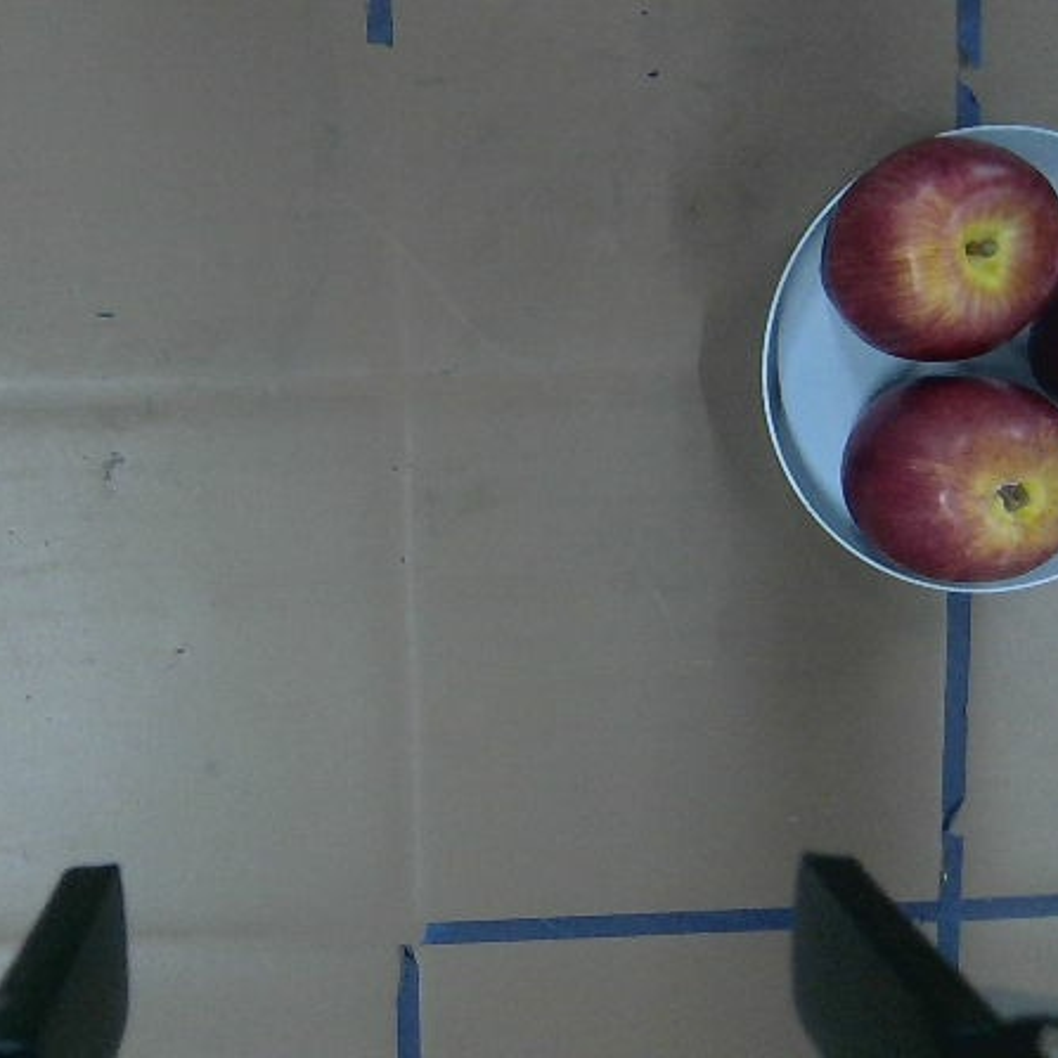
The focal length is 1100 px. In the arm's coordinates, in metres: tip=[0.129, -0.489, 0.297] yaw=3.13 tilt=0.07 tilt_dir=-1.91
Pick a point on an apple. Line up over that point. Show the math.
Apple: at (947, 240)
Where the gripper would land: (393, 606)
Offset right in the picture: about 0.186 m
Offset up in the picture: about 0.130 m
Picture right, in the arm's axes = (cos(yaw), sin(yaw)) = (cos(3.13), sin(3.13)) = (-1.000, 0.012)
Picture up, in the arm's axes = (-sin(yaw), cos(yaw)) = (-0.012, -1.000)
Move = offset right * picture right + offset up * picture up = 0.186 * (-1.000, 0.012) + 0.130 * (-0.012, -1.000) = (-0.188, -0.128) m
New position = tip + move = (0.129, -0.489) + (-0.188, -0.128) = (-0.059, -0.617) m
Length of the move = sqrt((-0.188)^2 + (-0.128)^2) = 0.227 m
Lined up to begin with (within 0.02 m)? 0.227 >= 0.02, so no
